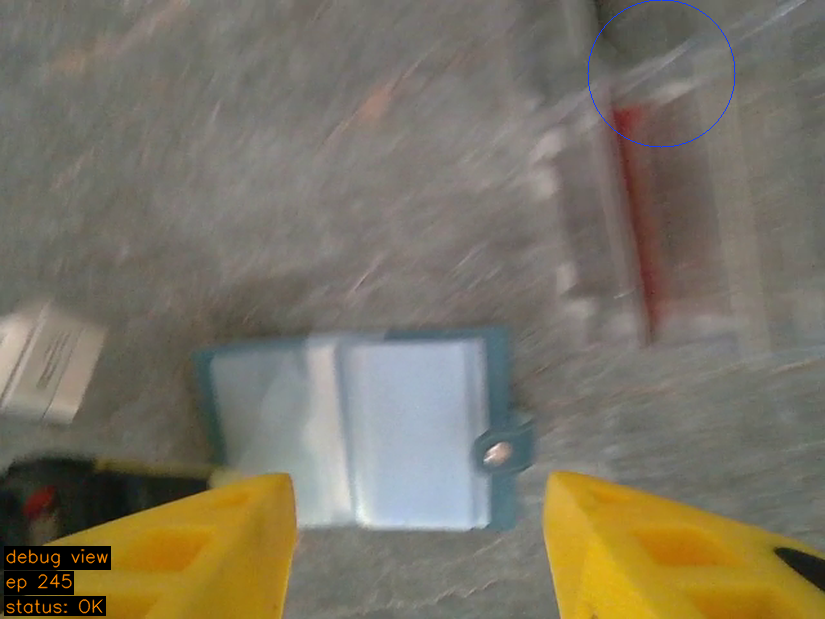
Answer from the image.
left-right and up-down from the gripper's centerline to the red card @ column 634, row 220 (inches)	3.8 to the right / 0.3 up
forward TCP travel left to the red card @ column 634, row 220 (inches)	5.9
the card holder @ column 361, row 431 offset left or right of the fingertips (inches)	1.1 to the left
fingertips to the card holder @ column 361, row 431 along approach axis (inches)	5.3
